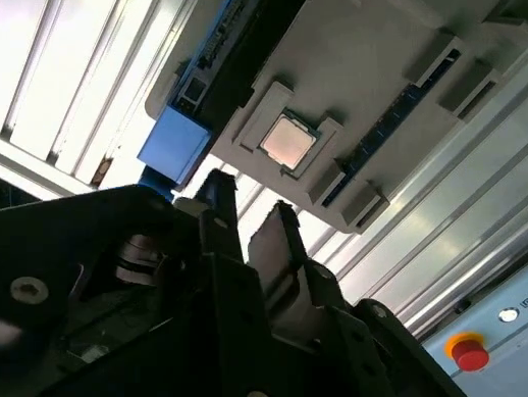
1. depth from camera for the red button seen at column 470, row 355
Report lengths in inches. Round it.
15 in
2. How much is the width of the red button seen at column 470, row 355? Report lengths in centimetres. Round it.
3 cm
